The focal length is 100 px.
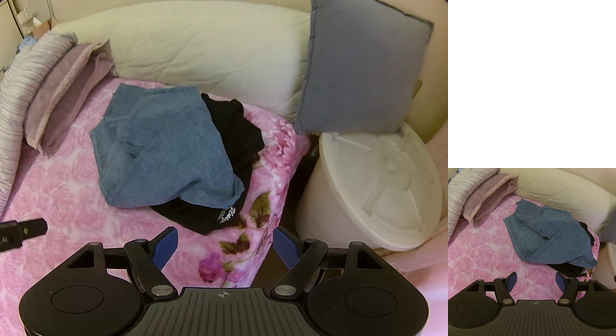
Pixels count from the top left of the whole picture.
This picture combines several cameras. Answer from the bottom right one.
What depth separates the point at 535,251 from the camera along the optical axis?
41.1 centimetres

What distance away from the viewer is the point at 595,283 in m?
0.080

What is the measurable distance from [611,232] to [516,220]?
1.988ft

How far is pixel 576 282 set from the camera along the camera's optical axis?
0.088m

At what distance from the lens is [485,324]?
0.038 m

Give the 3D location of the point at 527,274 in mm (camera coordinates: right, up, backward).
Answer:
(-18, -100, -435)

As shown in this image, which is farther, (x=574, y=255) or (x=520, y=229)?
(x=520, y=229)

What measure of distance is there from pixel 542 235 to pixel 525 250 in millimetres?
100

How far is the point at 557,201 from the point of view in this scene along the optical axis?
1.792 ft

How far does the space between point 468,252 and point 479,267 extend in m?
0.130

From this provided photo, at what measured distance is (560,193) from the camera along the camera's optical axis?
507mm

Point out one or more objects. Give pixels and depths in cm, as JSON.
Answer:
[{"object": "pink rose-patterned blanket", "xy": [477, 258], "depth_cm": 46.0}]

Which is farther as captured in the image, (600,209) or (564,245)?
(600,209)

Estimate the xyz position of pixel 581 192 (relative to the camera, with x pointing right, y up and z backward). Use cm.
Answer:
(29.1, 36.0, -45.0)

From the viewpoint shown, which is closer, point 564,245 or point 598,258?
point 564,245

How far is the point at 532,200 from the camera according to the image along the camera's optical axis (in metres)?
0.631

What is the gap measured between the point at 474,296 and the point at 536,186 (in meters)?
0.677

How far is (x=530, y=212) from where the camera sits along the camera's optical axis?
51.4 centimetres
